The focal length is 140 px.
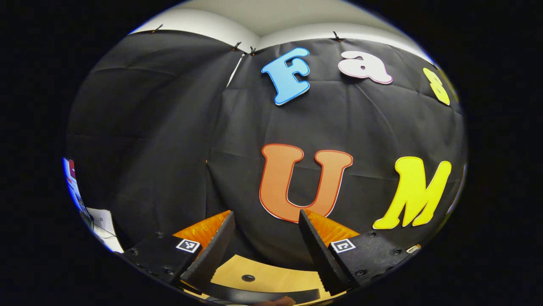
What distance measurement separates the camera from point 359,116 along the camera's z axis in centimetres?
33.1

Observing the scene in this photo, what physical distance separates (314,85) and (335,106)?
124mm

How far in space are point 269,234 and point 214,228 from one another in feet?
1.308

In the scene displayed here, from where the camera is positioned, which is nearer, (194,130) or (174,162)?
(174,162)

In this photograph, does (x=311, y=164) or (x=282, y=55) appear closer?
(x=311, y=164)

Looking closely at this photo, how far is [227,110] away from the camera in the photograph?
0.547m

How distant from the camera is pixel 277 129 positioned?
46.4 centimetres

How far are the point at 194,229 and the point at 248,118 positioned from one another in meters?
0.495

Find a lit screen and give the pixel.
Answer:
[72,182]

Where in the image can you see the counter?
(271,274)

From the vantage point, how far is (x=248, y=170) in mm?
470

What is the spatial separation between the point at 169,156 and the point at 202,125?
20.8 centimetres

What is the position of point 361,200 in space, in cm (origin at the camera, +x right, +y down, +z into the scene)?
(25.7, 15.0, 30.1)

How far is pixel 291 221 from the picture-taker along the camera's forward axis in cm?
37.9

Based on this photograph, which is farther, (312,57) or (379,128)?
(312,57)

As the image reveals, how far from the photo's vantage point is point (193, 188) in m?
0.501

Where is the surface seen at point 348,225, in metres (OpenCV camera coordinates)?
(0.234, 0.244, 0.302)

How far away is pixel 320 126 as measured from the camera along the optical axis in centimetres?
39.3

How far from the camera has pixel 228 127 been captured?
1.734 ft
